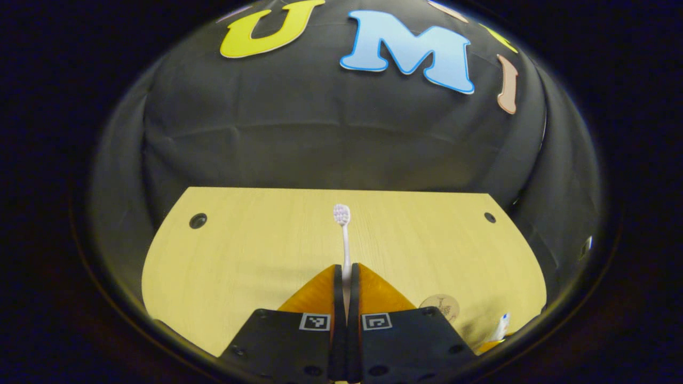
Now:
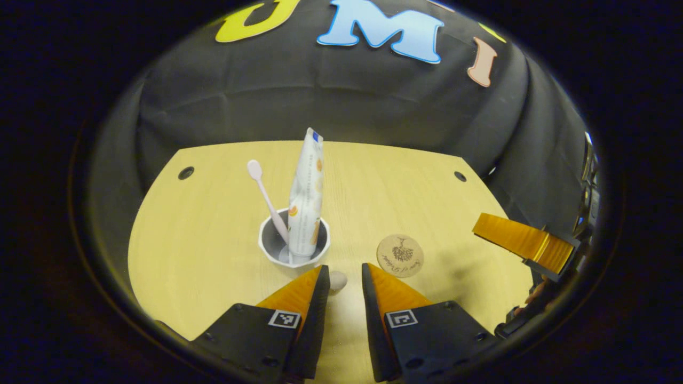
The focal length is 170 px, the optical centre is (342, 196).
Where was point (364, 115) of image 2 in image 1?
[395, 157]
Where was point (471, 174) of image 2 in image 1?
[500, 214]
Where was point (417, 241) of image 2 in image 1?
[454, 297]
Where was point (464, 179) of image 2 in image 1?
[494, 220]
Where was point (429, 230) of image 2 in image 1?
[466, 286]
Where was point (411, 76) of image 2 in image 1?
[441, 110]
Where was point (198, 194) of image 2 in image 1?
[213, 252]
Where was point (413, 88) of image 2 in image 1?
[443, 124]
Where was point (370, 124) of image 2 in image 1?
[400, 167]
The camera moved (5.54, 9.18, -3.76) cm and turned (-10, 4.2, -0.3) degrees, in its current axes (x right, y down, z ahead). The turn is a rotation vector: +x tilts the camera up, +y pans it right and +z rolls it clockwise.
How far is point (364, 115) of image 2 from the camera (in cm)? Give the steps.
Same point in image 1: (395, 157)
Lens distortion: too large to triangulate
Depth: about 52.9 cm
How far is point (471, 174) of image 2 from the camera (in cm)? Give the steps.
Same point in image 1: (500, 214)
Lens distortion: too large to triangulate
Depth: about 56.9 cm
